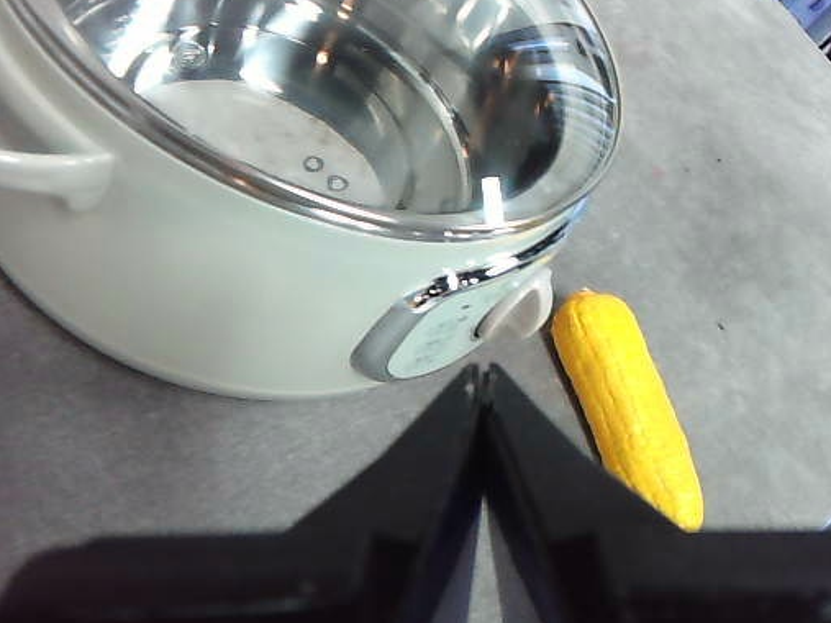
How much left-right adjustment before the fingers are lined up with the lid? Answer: 7.8 cm left.
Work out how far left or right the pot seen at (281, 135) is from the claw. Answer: 10.4 cm left.
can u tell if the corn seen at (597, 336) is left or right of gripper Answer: Right.
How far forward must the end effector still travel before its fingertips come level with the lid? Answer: ~28.8 cm.
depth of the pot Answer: ~38.6 cm.
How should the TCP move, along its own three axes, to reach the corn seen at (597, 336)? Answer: 6.1 cm right; 11.3 cm down; 23.2 cm forward.
